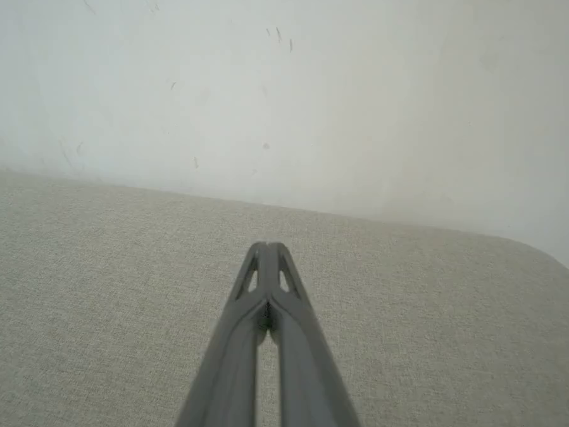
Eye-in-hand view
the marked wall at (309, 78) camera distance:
44.3 cm
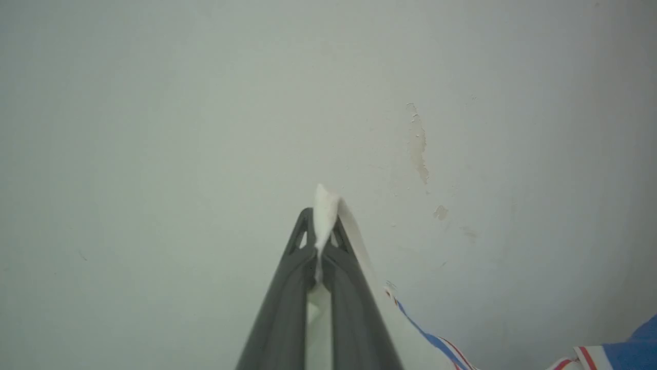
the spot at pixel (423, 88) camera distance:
30.1 cm
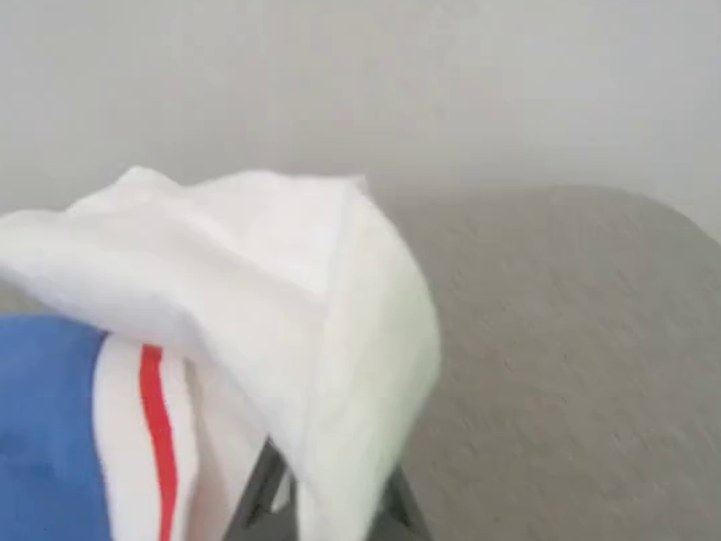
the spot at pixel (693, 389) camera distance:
28.4 cm
